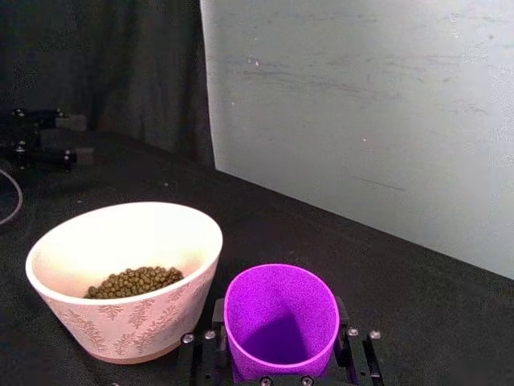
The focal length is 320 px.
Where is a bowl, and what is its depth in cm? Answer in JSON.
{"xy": [108, 240], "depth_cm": 27.8}
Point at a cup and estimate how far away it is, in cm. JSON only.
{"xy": [281, 311], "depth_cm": 16.5}
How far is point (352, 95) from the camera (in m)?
0.690
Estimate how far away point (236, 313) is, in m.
0.158
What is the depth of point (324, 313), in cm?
15.2
